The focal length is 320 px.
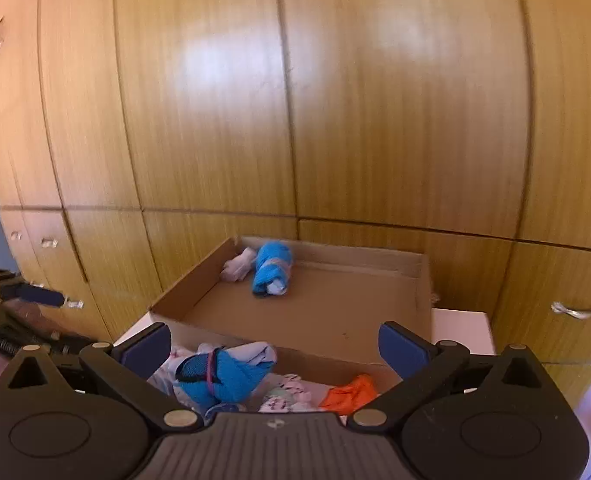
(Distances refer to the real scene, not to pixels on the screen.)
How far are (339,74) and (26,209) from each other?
938 millimetres

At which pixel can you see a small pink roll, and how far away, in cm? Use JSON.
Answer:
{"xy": [236, 265], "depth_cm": 46.5}

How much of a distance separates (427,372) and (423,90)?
1.196ft

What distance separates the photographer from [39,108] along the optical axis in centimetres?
53.9

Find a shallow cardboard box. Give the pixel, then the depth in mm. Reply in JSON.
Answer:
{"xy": [320, 301], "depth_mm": 415}

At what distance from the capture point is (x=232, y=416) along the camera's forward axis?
55 mm

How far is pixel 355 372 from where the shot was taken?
0.280 meters

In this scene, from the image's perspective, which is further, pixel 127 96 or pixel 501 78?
pixel 127 96

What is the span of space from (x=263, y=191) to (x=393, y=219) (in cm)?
18.3

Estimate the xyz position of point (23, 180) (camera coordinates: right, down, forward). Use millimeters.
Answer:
(-784, -185, 674)

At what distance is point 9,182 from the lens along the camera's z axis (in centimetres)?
71.1

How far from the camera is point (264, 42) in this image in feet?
1.160

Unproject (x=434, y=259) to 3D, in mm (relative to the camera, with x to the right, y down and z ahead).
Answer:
(195, 25, 423)

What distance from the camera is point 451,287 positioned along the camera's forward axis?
0.432 meters

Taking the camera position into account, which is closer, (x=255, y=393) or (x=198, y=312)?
(x=255, y=393)

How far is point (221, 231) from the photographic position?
50.1 centimetres

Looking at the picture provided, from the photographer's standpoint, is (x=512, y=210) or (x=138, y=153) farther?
(x=138, y=153)

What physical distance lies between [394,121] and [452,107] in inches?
3.09

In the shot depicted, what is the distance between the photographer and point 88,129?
0.508 meters
